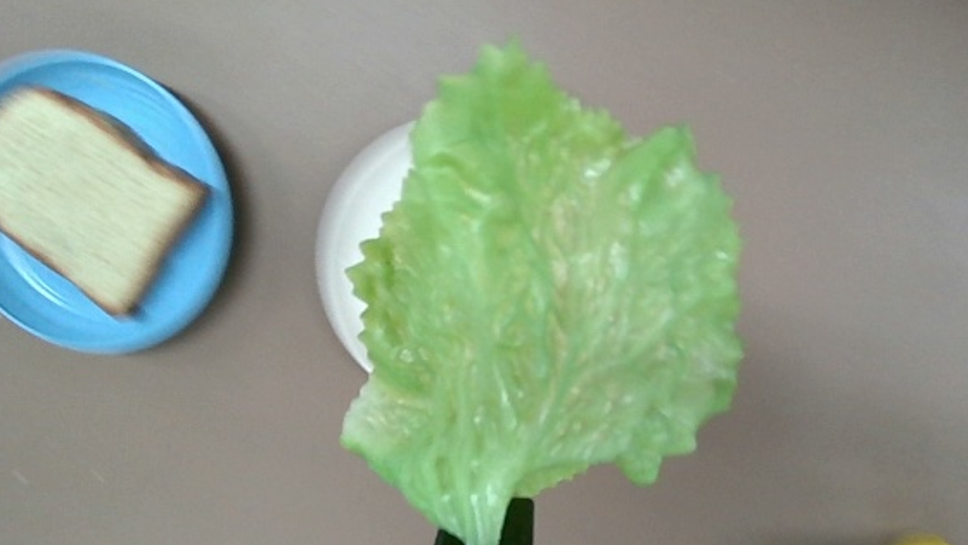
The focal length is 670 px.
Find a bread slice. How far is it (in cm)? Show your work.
Location: (73, 185)
Edges: (30, 253), (124, 126)
Span in pixels = √((124 − 30)² + (253 − 126)²) = 158 px
True span ≈ 10.5 cm
Depth = focal length × true span ÷ span in pixels = 670 × 10.5 ÷ 158 = 44.5 cm
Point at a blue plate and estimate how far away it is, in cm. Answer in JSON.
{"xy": [19, 284], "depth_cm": 46.8}
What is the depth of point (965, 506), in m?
0.488
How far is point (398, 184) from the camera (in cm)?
45.2
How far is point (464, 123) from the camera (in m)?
0.142
